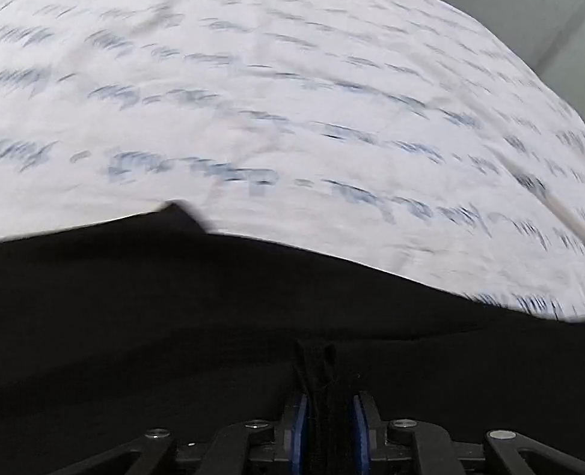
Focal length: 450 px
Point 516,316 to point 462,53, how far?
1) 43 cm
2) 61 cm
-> 1
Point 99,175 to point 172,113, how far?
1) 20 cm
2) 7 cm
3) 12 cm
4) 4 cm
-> 2
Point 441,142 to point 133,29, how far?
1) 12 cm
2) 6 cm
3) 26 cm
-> 3
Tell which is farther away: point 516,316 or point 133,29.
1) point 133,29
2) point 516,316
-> 1
